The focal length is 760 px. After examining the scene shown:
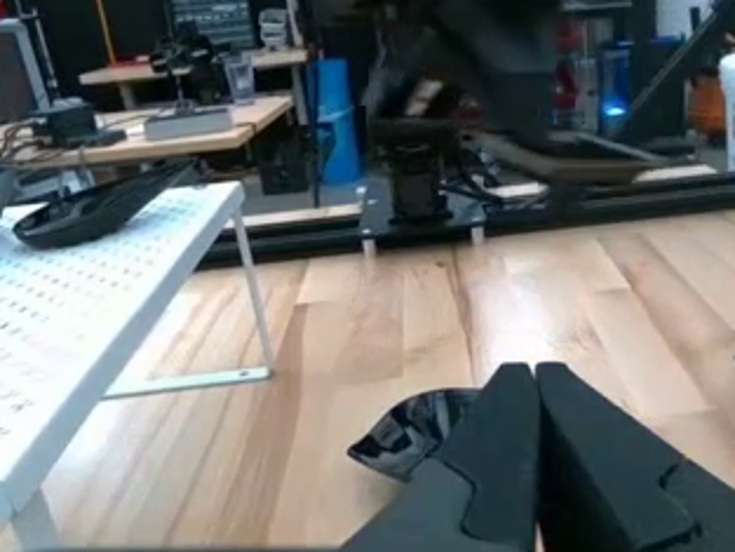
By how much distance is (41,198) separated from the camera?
1.498 feet

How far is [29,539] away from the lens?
0.227 meters

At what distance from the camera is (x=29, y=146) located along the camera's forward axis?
6.707 feet

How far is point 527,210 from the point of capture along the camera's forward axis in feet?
2.427

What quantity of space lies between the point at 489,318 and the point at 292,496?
0.743ft

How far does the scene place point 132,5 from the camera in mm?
4171

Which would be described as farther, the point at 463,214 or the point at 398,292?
the point at 463,214

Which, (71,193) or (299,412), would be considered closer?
(71,193)

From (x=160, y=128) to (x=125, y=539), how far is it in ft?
6.003

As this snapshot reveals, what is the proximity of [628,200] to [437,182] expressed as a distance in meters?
0.193

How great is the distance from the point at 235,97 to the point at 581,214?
1.827 m

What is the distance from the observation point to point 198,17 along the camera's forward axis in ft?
12.077

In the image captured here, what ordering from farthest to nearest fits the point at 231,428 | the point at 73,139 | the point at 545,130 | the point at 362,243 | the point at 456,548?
the point at 73,139 → the point at 362,243 → the point at 231,428 → the point at 545,130 → the point at 456,548

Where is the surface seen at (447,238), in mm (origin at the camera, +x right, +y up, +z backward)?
(81, 37, -749)

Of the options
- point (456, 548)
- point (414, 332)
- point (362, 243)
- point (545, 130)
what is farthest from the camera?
point (362, 243)

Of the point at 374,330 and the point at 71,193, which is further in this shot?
the point at 374,330

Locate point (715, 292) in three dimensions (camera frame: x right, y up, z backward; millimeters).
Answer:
(266, -12, -552)

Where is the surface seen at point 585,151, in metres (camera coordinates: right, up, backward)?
(0.098, 0.056, -0.331)

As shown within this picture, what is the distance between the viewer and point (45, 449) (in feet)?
0.745

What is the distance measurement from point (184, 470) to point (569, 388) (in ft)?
1.297

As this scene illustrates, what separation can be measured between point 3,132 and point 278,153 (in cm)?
73.3

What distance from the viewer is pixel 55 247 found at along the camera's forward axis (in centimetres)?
40.3

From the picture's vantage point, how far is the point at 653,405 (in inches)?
16.64
